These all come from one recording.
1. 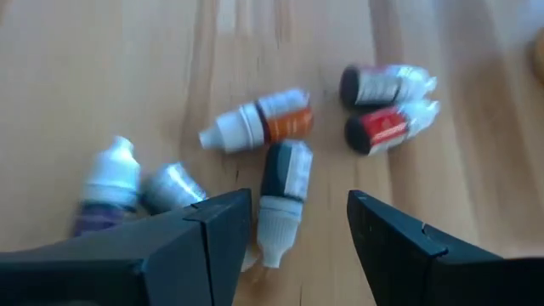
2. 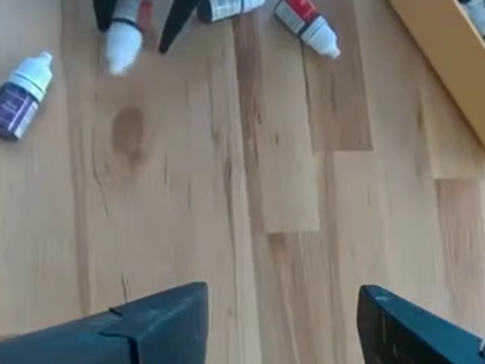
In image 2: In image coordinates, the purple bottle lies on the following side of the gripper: left.
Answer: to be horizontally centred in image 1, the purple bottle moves right.
